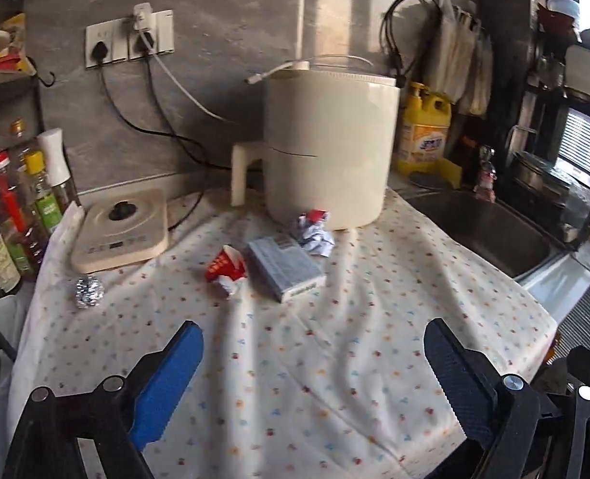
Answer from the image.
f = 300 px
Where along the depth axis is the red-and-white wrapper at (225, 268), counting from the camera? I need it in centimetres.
37.7

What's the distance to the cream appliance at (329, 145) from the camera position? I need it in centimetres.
39.8

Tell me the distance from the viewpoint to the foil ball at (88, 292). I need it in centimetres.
31.1

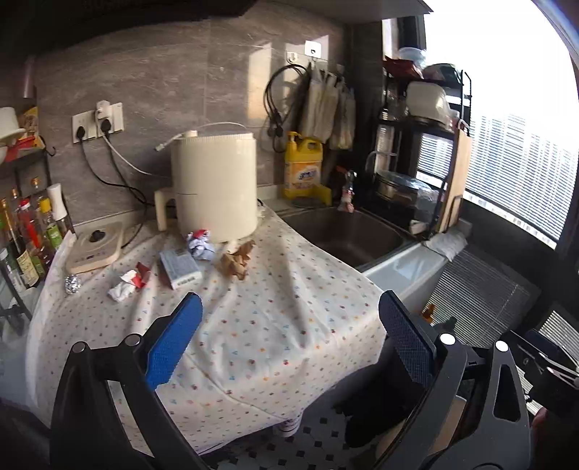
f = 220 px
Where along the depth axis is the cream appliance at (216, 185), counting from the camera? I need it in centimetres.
45.2

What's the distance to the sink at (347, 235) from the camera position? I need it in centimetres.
78.7

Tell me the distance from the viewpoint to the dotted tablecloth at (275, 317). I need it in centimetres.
33.7

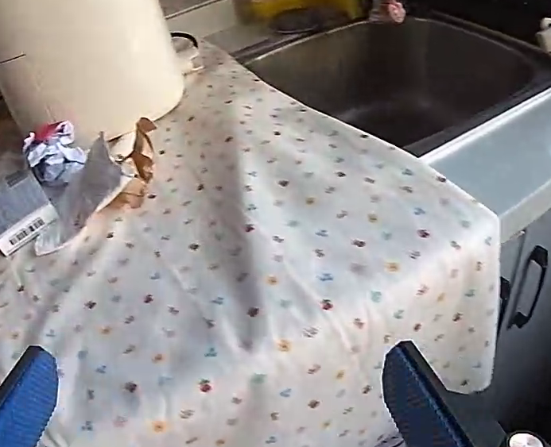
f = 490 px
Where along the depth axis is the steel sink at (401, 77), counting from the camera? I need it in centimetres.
71.1

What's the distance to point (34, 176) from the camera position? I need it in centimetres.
45.2

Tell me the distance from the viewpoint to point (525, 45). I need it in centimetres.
53.4

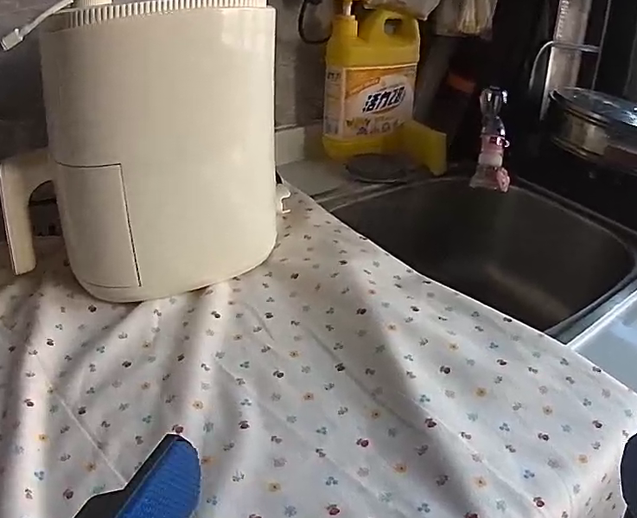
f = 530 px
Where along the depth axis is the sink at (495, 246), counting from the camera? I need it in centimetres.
74.2

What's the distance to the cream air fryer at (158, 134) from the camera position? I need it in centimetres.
38.9

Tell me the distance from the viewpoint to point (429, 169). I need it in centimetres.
74.5

